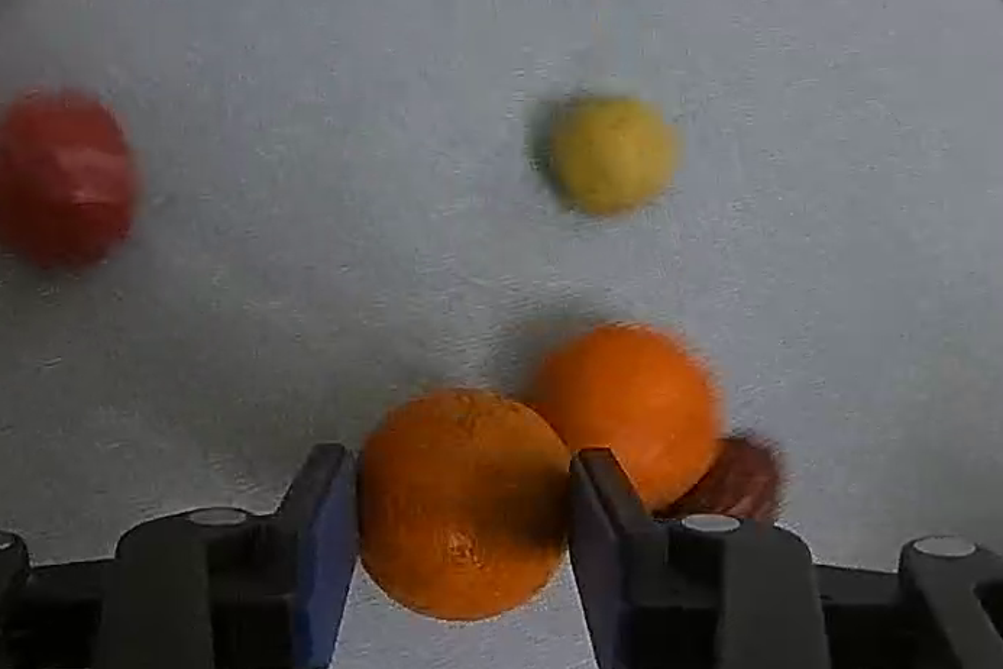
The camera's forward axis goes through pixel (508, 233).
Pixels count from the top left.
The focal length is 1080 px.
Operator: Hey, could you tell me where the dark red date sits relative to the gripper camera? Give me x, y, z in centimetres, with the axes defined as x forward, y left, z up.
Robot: (20.6, -5.4, -5.3)
